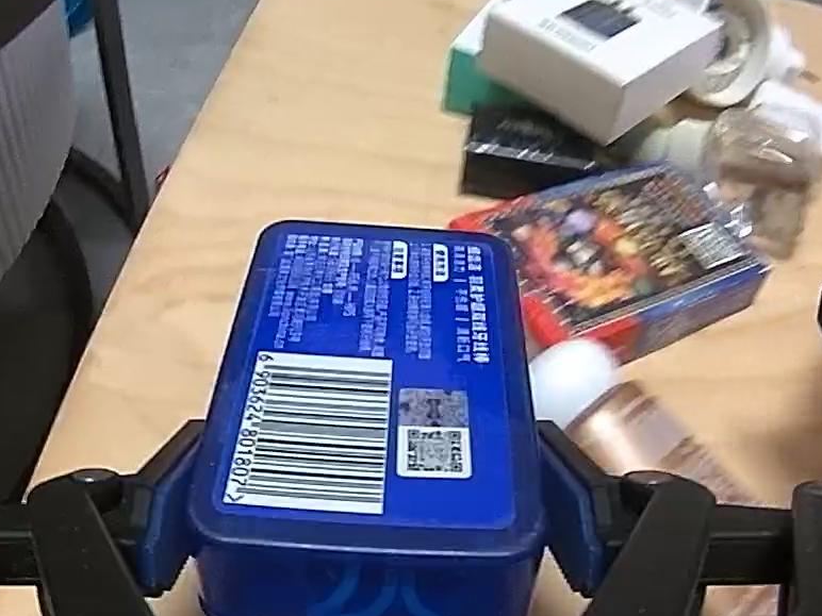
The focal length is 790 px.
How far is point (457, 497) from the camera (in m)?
0.116
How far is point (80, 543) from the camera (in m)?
0.083
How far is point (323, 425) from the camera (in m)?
0.128
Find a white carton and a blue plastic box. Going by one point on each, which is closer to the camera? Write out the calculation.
White carton: pixel (596, 47), depth ≈ 24.8 cm
Blue plastic box: pixel (365, 484), depth ≈ 11.8 cm
Depths: 11.8 < 24.8
Answer: blue plastic box
